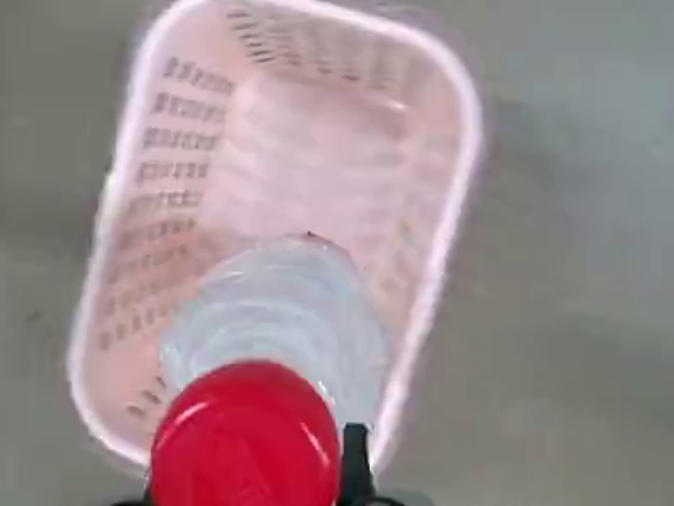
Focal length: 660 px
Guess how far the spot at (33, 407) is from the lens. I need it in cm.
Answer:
~57.8 cm
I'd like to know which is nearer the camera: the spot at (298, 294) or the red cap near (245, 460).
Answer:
the red cap near (245, 460)
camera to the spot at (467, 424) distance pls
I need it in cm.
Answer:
~55.5 cm
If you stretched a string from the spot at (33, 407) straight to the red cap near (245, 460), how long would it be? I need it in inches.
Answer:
~21.4 in
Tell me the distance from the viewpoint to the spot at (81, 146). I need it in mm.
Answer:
~540 mm
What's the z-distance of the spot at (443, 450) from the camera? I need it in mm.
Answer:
~560 mm
